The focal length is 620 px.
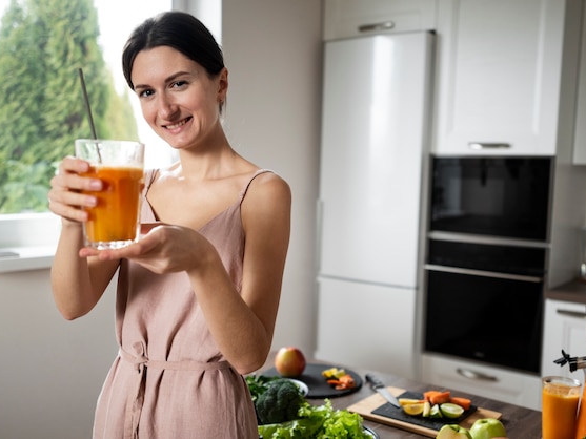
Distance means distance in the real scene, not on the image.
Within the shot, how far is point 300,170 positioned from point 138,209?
7.84 feet

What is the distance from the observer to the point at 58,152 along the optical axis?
92.4 inches

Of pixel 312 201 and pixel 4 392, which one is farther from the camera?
pixel 312 201

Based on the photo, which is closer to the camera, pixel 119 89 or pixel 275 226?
pixel 275 226

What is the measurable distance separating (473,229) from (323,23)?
1350 mm

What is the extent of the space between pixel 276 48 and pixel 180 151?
200 centimetres

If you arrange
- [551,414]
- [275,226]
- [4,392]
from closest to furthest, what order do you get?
[275,226] < [551,414] < [4,392]

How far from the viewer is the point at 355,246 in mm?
3167

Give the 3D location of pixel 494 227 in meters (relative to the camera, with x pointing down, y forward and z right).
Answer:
(0.04, 2.83, 0.93)

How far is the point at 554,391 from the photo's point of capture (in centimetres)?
126

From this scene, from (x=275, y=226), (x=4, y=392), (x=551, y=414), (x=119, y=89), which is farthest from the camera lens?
(x=119, y=89)

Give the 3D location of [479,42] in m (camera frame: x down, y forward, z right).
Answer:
(-0.81, 2.81, 0.85)

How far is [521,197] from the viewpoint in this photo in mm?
2743

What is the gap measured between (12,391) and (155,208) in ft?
4.09

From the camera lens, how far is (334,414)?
4.58ft

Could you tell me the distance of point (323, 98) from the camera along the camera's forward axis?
3.25 meters

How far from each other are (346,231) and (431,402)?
5.55ft

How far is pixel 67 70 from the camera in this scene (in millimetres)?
2330

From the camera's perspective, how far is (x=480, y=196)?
9.40 feet

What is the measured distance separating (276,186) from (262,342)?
0.89 ft

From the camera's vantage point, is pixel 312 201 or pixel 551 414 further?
pixel 312 201

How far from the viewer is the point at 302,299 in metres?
3.32

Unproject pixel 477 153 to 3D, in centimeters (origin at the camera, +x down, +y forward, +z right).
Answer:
(-31, 285, 85)
